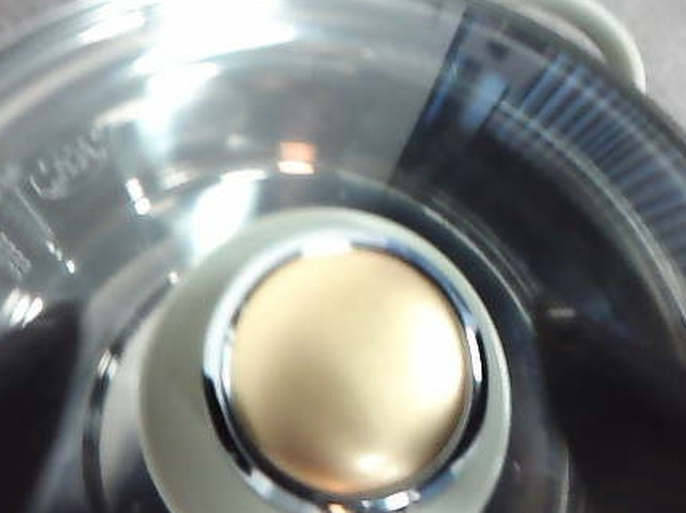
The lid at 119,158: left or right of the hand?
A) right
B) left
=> B
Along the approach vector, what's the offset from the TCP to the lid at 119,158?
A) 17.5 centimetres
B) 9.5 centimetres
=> B
